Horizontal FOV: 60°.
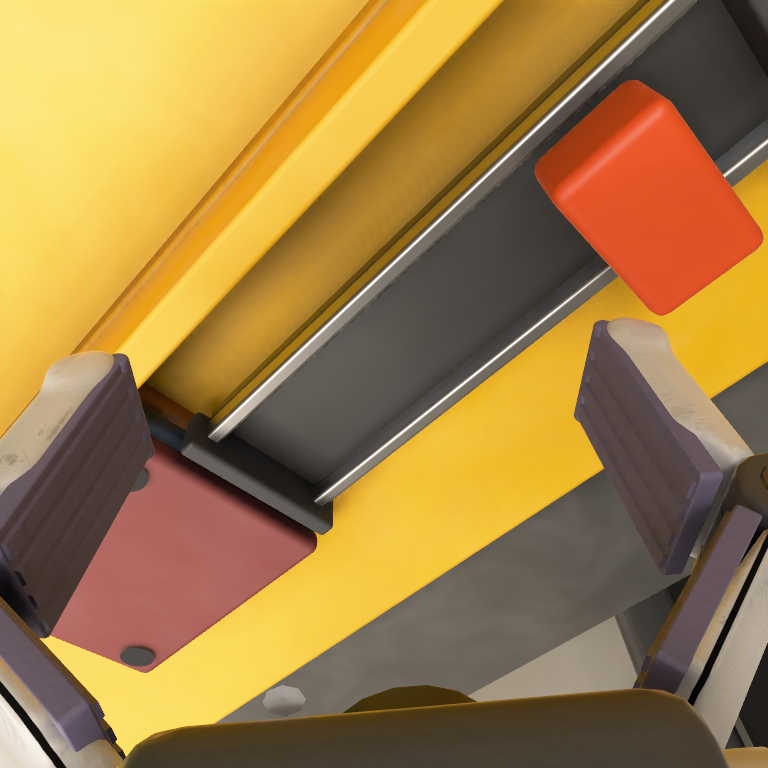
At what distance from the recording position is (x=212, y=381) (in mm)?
268

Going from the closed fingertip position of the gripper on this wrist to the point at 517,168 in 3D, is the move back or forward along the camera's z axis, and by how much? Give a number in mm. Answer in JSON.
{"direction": "forward", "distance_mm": 65}

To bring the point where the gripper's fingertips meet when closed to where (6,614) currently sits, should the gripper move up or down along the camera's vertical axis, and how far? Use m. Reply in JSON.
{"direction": "down", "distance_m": 0.028}

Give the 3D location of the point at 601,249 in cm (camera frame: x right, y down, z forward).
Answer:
(5.8, -3.6, 17.9)

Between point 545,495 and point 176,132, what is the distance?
223mm

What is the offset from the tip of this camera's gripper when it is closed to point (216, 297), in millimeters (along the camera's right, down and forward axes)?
(-39, -22, 41)

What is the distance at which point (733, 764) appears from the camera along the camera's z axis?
53 millimetres

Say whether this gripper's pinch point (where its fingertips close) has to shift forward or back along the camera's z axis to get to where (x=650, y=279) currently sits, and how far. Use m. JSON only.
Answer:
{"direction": "forward", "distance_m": 0.048}

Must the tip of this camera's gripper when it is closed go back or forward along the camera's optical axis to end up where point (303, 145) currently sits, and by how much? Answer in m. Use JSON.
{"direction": "forward", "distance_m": 0.019}

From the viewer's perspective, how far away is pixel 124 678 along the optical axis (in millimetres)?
392

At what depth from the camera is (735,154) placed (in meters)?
0.206

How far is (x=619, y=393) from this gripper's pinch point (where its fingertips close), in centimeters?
5.1

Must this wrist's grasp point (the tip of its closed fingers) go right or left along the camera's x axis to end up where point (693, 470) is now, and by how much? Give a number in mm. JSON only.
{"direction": "right", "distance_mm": 52}

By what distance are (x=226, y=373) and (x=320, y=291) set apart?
53 mm

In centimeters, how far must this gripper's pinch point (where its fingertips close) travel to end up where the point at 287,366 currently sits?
10.6

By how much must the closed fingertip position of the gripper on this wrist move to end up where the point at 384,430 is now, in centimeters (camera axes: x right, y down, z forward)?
(0.6, 1.9, 13.2)

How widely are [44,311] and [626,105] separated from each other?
0.206 meters

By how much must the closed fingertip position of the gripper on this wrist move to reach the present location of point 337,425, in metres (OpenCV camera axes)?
(-0.013, 0.017, 0.133)

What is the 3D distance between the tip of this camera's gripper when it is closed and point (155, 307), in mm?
73

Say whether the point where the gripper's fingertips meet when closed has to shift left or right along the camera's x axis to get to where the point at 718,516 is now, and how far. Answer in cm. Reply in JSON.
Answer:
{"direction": "right", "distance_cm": 5.7}
